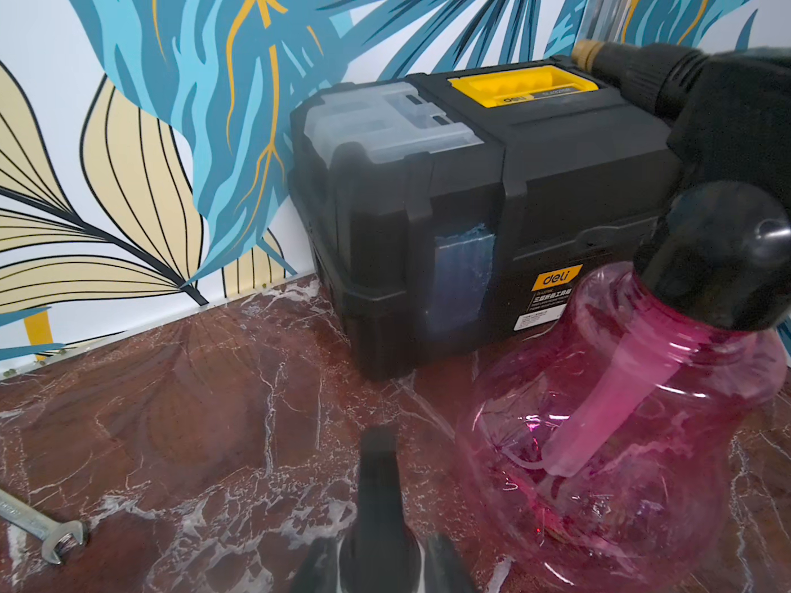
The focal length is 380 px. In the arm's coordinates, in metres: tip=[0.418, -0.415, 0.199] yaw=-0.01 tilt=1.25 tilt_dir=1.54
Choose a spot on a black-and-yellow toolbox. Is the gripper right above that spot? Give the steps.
Black-and-yellow toolbox: at (475, 184)
Where the gripper would land: (379, 550)
Offset right in the picture ≈ 0.064 m
Offset up in the picture ≈ 0.205 m
Picture right, in the arm's axes = (cos(yaw), sin(yaw)) = (cos(-0.01), sin(-0.01)) = (1.000, -0.010)
Picture up, in the arm's axes = (-sin(yaw), cos(yaw)) = (0.010, 1.000)
Move = offset right × picture right + offset up × picture up = 0.064 × (1.000, -0.010) + 0.205 × (0.010, 1.000) = (0.066, 0.204) m
Target = tip + move = (0.418, -0.415) + (0.066, 0.204) = (0.484, -0.211) m
Distance to move = √(0.066² + 0.204²) = 0.214 m
Lined up (within 0.02 m)? 0.214 ≥ 0.02, so no
